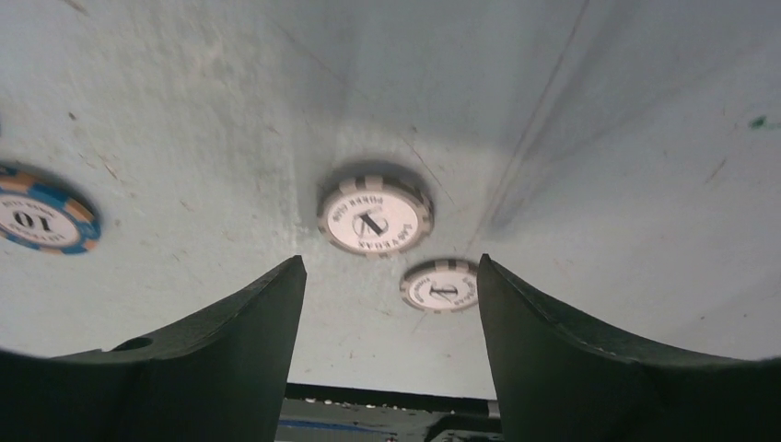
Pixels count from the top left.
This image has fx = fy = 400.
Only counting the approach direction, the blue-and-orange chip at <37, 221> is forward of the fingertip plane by 8 millimeters.
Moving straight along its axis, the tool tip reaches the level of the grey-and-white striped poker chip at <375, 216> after 8 millimeters.
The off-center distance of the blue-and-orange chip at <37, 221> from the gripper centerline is 127 millimeters left.
